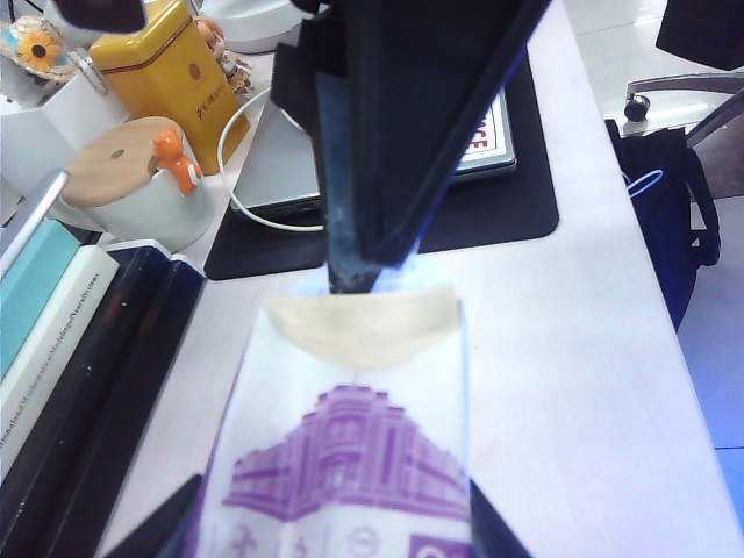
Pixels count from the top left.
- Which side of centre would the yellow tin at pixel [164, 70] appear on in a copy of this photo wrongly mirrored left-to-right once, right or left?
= right
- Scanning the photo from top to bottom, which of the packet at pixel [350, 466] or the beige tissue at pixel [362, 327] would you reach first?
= the beige tissue
